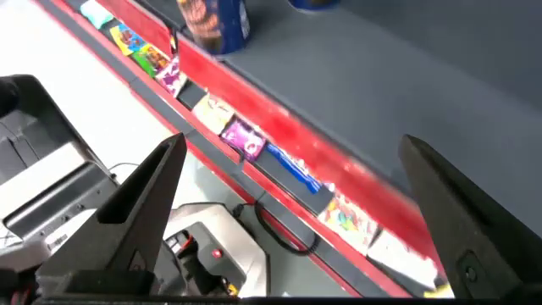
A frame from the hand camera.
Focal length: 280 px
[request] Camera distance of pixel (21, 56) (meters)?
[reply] Somewhere near 1.620 meters.
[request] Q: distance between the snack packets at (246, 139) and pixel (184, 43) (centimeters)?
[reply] Estimated: 39.9 centimeters.
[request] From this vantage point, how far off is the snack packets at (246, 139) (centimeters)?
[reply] Around 70.5 centimeters.
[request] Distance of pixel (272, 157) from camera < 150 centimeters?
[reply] yes
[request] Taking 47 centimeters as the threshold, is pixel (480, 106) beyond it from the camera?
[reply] no
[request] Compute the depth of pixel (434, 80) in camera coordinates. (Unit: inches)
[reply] Pixel (434, 80) sits about 10.5 inches away.
